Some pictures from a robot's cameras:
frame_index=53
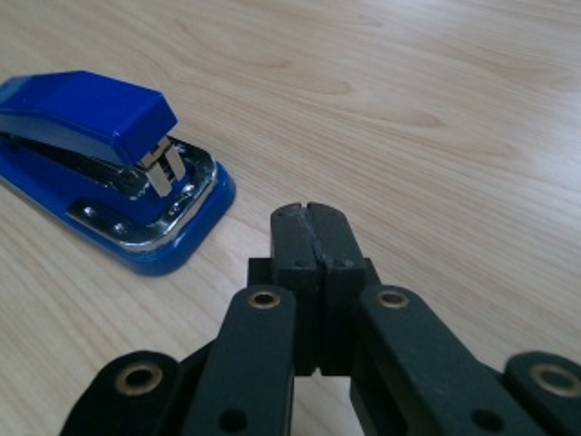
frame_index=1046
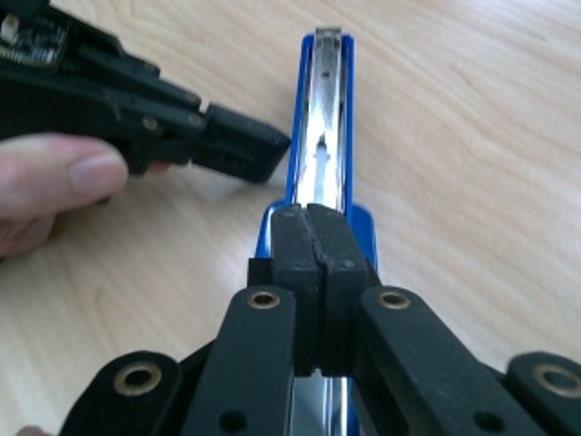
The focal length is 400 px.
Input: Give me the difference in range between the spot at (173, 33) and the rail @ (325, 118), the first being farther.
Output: around 92 mm
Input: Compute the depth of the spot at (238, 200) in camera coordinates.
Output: around 191 mm
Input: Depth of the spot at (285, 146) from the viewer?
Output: around 172 mm
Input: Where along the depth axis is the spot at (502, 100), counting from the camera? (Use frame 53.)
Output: around 197 mm
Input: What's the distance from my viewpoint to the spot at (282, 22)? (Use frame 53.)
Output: around 253 mm
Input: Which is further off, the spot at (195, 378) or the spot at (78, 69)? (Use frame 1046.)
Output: the spot at (78, 69)
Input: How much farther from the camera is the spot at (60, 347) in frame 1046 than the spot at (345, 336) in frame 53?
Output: 78 mm
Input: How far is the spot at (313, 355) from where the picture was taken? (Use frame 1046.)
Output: around 81 mm
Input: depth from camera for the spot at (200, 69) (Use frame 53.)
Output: around 230 mm
